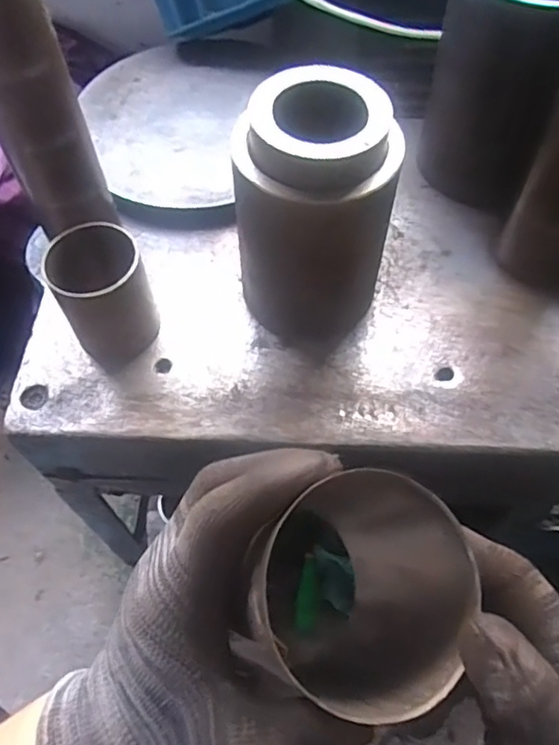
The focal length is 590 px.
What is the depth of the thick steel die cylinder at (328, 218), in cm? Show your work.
Endpoints: (343, 67), (282, 340)
True span: about 20.4 cm
Span in pixels = sqrt((343 - 282)^2 + (340 - 67)^2) = 280 px
Distance = focal length * true span / span in pixels = 590 * 20.4 / 280 = 43.0 cm
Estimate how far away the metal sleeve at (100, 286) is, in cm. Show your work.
Endpoints: (66, 230), (138, 356)
True span: about 11.3 cm
Span in pixels = sqrt((138 - 66)^2 + (356 - 230)^2) = 145 px
Distance = focal length * true span / span in pixels = 590 * 11.3 / 145 = 46.0 cm
